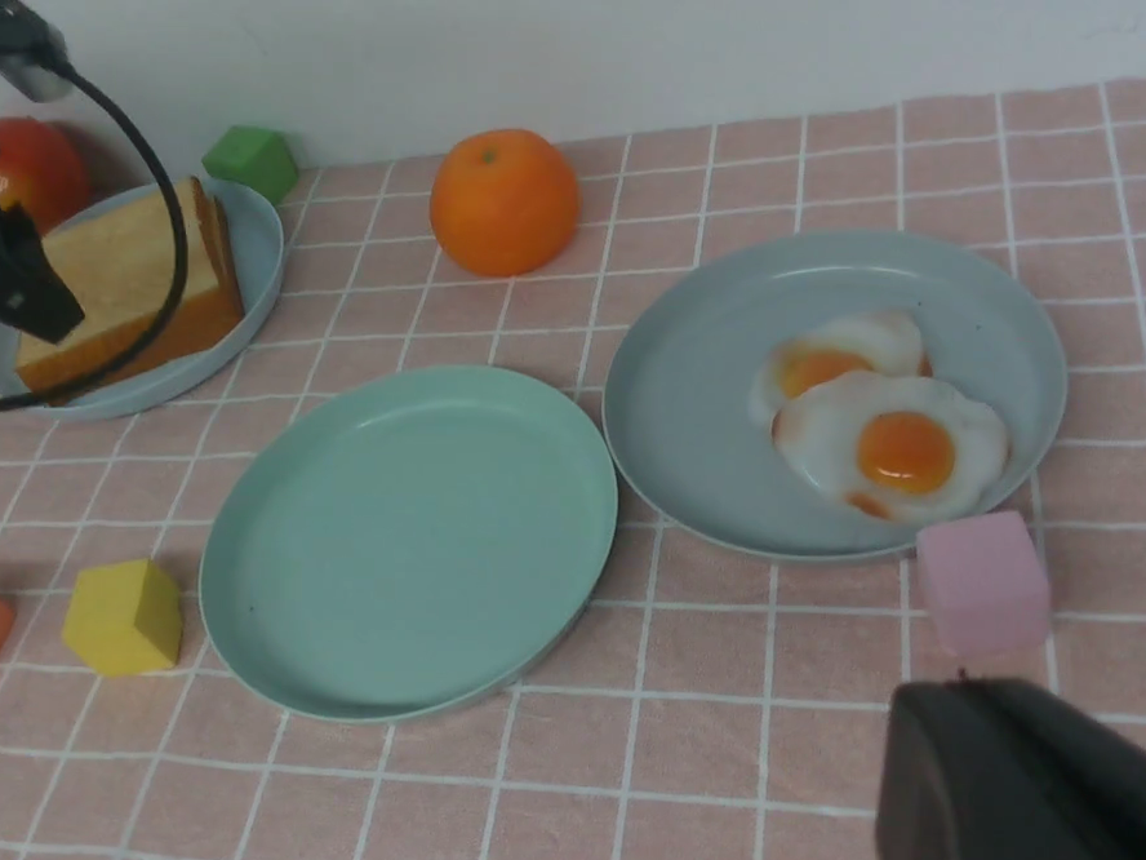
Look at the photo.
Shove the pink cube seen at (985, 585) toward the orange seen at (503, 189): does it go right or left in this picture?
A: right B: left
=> B
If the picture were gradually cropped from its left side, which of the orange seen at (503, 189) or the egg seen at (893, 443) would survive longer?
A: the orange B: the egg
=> B
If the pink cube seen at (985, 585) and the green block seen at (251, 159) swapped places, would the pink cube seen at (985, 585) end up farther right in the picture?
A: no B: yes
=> A
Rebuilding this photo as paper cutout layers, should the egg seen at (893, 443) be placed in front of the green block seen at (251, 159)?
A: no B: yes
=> B
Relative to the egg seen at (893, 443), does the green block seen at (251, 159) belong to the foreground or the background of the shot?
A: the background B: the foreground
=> A
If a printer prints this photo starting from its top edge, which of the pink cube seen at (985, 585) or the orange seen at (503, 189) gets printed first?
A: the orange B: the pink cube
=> A
